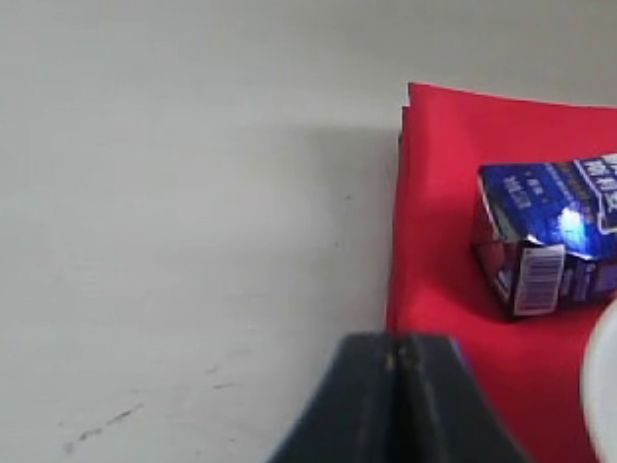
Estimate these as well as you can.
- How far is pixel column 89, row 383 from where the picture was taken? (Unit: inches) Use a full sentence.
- Pixel column 89, row 383 is at a depth of 13.8 in.
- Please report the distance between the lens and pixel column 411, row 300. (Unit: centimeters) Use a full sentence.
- The distance between the lens and pixel column 411, row 300 is 34.8 cm.
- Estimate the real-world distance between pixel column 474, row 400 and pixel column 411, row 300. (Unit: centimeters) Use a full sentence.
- Measured in 3D, the distance from pixel column 474, row 400 to pixel column 411, row 300 is 25.1 cm.
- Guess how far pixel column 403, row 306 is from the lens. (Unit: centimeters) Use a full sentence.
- In camera coordinates, pixel column 403, row 306 has a depth of 34.8 cm.
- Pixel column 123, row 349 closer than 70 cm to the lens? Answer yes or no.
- Yes.
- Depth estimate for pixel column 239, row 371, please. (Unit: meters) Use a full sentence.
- The z-distance from the camera to pixel column 239, row 371 is 0.352 m.
